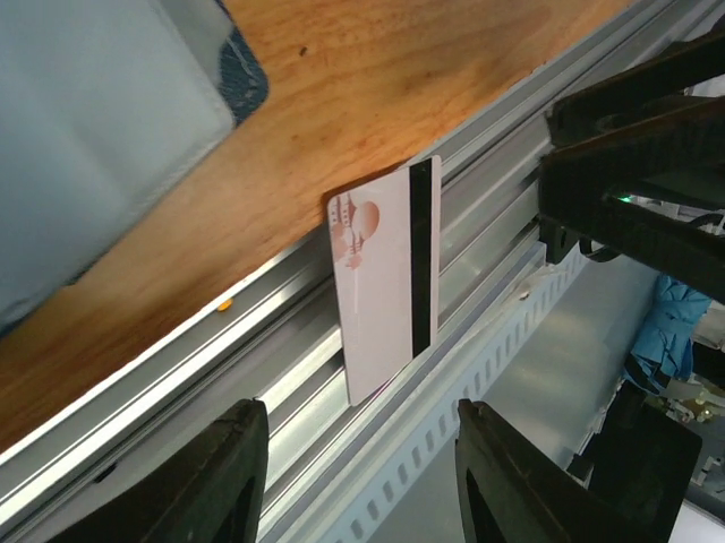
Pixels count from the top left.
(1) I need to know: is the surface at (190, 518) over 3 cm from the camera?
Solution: Yep
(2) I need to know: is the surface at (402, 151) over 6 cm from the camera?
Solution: Yep
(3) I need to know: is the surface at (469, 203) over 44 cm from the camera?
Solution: Nope
